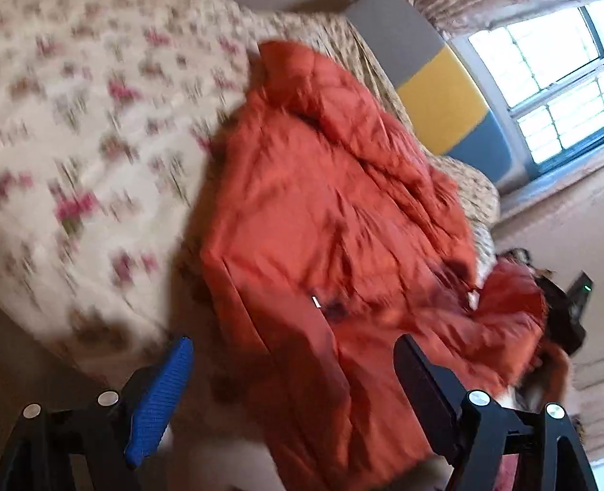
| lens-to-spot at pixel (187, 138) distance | 19.7 centimetres |
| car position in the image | Car not found |
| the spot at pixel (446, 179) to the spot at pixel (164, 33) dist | 48.6 centimetres |
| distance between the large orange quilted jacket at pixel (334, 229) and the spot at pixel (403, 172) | 18.6 centimetres |
